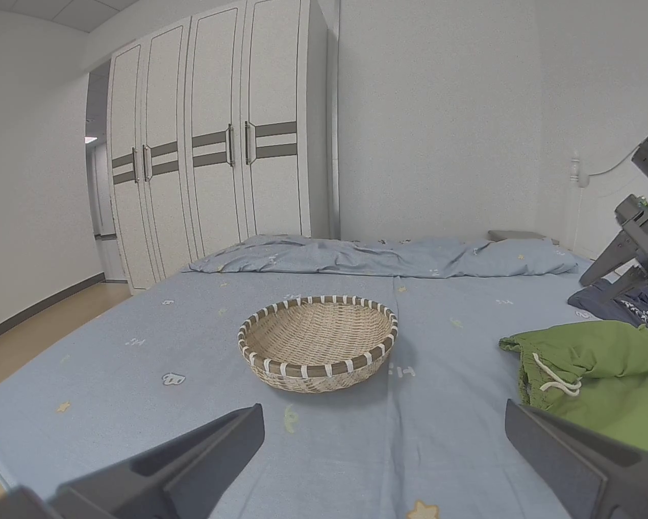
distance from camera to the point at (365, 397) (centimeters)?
The depth is 36.5 cm.
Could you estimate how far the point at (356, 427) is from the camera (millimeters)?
I'd estimate 311 mm.
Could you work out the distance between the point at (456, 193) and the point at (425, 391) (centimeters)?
Approximately 174.0 cm.
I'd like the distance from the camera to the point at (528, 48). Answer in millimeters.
It's 1294 mm away.
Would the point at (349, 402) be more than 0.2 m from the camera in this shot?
Yes.
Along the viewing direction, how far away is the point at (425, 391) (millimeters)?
I'd estimate 358 mm.
